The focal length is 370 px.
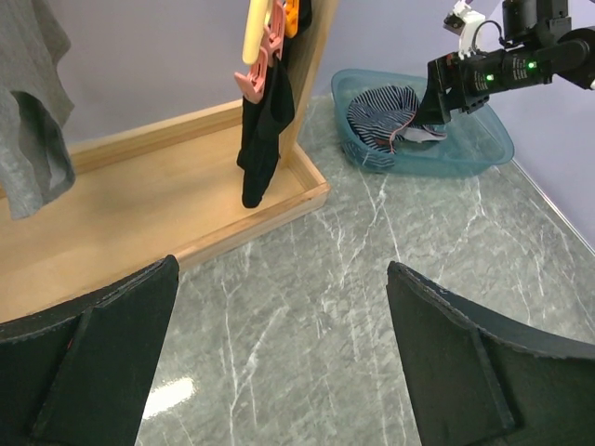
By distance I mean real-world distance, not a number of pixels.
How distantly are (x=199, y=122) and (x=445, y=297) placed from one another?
1.977 ft

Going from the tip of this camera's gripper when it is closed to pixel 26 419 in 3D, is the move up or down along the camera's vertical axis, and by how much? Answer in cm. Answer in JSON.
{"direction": "down", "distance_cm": 1.9}

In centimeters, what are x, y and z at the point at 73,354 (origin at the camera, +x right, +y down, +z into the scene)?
(-5.0, 2.9, 8.0)

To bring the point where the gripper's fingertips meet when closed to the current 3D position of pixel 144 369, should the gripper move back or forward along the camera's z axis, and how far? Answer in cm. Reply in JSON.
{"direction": "back", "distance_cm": 3.1}

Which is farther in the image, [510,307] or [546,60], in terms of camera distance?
[510,307]

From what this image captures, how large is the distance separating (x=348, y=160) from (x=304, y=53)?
28.5 cm

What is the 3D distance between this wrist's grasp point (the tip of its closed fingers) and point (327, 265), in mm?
446

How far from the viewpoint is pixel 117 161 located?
59.0 cm

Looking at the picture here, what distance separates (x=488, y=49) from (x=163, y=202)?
564mm

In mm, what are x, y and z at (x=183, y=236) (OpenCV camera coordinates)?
(-172, 17, 555)

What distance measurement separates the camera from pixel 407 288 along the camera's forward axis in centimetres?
12.1

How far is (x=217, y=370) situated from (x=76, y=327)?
0.433 metres

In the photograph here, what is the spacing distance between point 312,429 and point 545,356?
477 mm

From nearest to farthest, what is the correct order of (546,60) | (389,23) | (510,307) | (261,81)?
(261,81), (546,60), (510,307), (389,23)

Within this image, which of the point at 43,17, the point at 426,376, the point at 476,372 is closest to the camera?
the point at 476,372

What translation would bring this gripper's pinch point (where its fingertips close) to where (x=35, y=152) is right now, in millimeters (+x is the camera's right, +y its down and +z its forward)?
(-204, -76, 141)

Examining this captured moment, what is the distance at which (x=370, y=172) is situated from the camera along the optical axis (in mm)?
712

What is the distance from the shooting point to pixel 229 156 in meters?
0.648

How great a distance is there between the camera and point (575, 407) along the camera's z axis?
54 millimetres

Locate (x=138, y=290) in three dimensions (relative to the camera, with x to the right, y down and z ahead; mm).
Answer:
(-49, 20, 113)

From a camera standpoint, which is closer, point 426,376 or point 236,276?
point 426,376

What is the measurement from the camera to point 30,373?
2.65 inches

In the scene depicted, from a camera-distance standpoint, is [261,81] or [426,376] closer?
[426,376]

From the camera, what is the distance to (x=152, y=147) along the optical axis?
2.006ft

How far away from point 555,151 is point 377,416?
2.296ft

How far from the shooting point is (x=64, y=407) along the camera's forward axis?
77 millimetres

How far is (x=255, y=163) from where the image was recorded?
0.425 m
